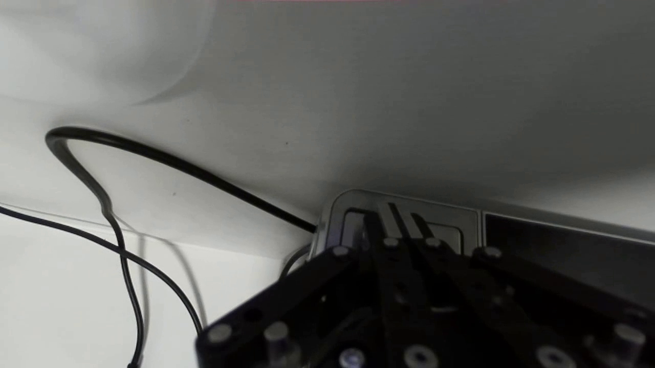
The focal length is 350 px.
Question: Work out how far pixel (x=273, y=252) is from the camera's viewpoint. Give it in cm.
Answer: 43.0 centimeters, roughly.

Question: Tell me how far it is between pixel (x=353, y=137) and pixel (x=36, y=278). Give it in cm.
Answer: They're about 47.1 centimeters apart.

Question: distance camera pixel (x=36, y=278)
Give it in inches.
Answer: 16.8 inches, roughly.

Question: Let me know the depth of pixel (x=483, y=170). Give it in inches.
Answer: Looks like 6.8 inches.

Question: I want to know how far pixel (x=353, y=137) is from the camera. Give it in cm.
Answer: It's roughly 16.2 centimeters from the lens.

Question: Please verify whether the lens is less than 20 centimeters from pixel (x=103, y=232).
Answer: Nope.

